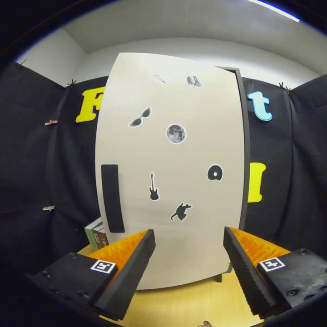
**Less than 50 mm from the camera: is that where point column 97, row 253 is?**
no

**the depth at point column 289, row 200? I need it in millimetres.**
roughly 785 mm

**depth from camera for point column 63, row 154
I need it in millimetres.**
roughly 919 mm

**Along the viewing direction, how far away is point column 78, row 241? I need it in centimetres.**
roughly 87.5 cm

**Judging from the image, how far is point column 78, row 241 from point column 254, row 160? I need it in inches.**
roughly 58.4 in

